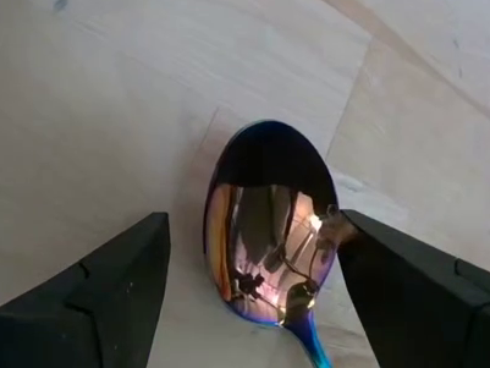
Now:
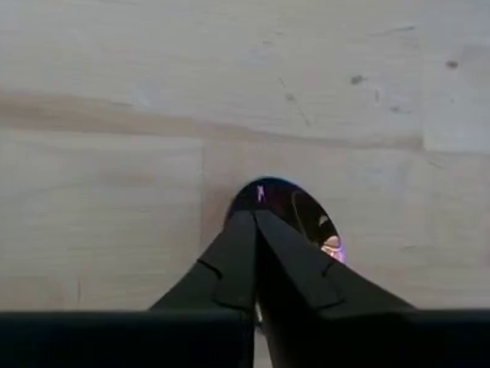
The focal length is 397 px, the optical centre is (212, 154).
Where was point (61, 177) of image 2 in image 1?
out of view
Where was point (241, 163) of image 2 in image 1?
[395, 76]
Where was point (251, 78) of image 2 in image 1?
[431, 4]
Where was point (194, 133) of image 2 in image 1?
[368, 26]
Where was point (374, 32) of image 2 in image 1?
out of view
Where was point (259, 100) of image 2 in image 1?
[430, 28]
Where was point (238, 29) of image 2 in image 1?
out of view
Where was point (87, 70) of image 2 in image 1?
out of view
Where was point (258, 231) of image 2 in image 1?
on the gripper
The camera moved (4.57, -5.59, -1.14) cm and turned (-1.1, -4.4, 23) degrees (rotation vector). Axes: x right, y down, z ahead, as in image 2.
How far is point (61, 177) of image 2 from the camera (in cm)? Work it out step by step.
In image 1: out of view, so can't triangulate
Depth by eye ~ 12.5 cm
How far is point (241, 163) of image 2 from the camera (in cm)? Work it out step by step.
In image 1: (395, 76)
Lens distortion: small
Without the rotation = (395, 76) rotated by (1.1, 4.4, -23) degrees = (384, -9)
Parallax in y = -9 - 163 = -172 px
Pixels from centre = -9 - 154 = -163 px
Depth = (focal length * move down - pixels from centre * move ahead) / parallax = (397 * (-5.59) - (-163) * (-1.14)) / (-172) = (-2219.23 - 185.82) / (-172) = -2405.05 / (-172) = 14.0 cm
